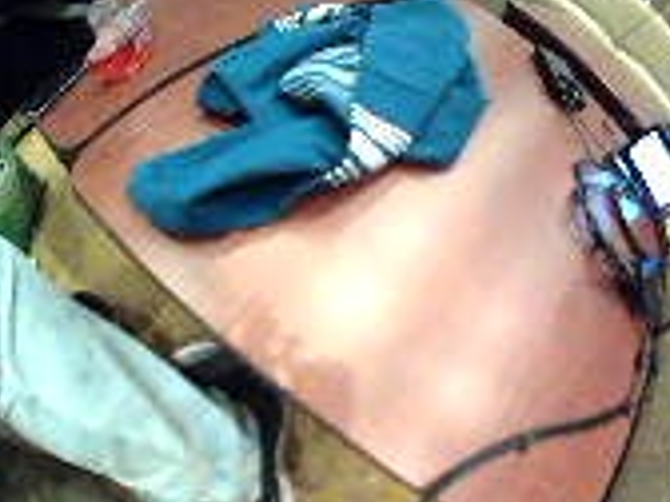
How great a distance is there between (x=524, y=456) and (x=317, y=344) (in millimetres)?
195

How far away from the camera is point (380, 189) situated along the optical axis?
27.1cm

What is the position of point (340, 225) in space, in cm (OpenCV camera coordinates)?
(0.4, -2.0, 25.1)

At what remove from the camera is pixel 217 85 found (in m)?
0.259

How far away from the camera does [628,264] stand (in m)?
0.295

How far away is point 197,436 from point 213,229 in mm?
226

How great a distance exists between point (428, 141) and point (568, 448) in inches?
11.91

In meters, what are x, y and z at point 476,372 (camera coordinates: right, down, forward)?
(0.108, 0.089, 0.220)

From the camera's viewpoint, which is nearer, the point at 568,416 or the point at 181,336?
the point at 568,416

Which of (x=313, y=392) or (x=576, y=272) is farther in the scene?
(x=576, y=272)

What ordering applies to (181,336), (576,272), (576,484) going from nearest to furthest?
(576,484), (576,272), (181,336)

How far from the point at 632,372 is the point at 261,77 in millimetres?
476

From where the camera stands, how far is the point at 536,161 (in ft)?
1.090

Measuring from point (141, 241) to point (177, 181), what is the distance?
5.3 centimetres

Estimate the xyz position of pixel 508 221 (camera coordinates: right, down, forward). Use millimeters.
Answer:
(162, -35, 284)

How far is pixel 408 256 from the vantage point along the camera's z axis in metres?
0.249

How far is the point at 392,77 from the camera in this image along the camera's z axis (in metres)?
0.252

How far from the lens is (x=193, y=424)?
29.5 cm

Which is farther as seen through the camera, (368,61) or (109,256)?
(109,256)

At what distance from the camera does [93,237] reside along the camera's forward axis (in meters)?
0.705

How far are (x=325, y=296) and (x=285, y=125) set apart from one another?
0.430ft

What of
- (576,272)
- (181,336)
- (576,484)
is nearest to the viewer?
(576,484)

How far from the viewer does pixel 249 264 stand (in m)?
0.228
